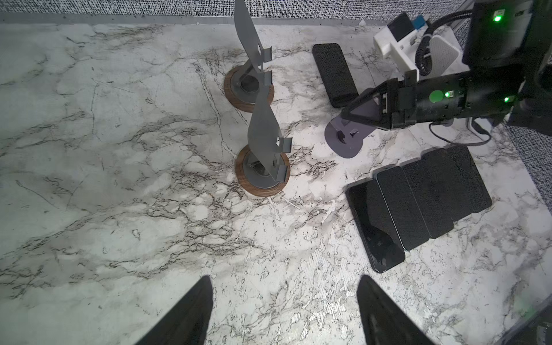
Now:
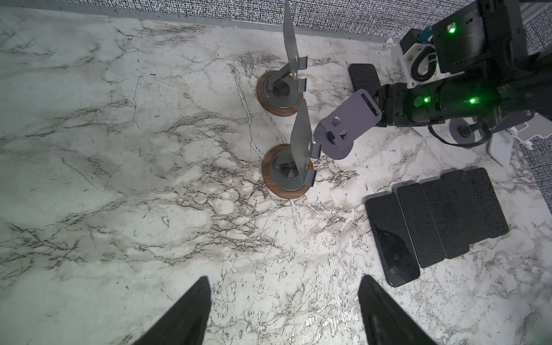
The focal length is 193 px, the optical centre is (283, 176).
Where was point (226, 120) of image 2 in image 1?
[194, 122]
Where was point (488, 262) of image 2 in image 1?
[473, 237]
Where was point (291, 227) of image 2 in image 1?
[271, 225]
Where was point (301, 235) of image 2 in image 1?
[281, 232]
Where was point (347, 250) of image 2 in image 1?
[330, 241]
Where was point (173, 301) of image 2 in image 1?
[151, 315]
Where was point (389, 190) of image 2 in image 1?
[369, 176]
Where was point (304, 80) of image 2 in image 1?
[269, 72]
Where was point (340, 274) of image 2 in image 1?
[324, 266]
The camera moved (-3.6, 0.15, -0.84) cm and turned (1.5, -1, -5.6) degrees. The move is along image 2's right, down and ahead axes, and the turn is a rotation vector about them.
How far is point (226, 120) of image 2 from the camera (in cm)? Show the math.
Match in image 1: (194, 122)
Lens distortion: small
With the camera's turn undone = (194, 122) rotated by (-1.5, 1, 5.6) degrees = (204, 120)
Shift in x = 204 - 226 = -22 px
Pixels from centre = 204 - 283 = -79 px
Depth = (focal length * move right - pixels from centre * move ahead) / shift = (193 * (-3.6) - (-79) * (-0.84)) / (-22) = (-694.8 - 66.36) / (-22) = -761.16 / (-22) = 34.6 cm
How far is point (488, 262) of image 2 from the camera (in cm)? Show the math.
Match in image 1: (473, 237)
Lens distortion: small, but non-square pixels can throw off triangulation
Depth by eye: about 41.0 cm
